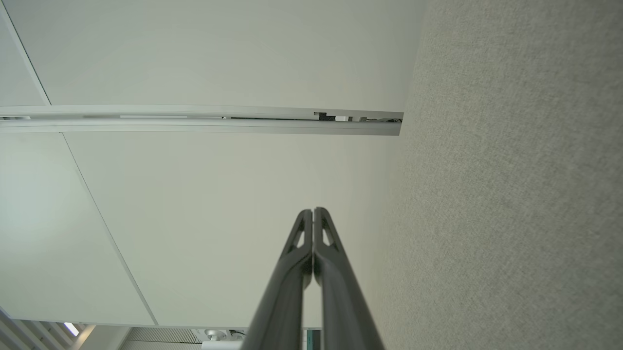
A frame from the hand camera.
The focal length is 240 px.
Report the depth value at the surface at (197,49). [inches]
About 24 in
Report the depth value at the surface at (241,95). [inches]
About 26 in
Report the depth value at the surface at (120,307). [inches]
About 40 in
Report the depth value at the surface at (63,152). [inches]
About 28 in
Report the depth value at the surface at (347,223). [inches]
About 33 in
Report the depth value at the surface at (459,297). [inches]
About 8 in
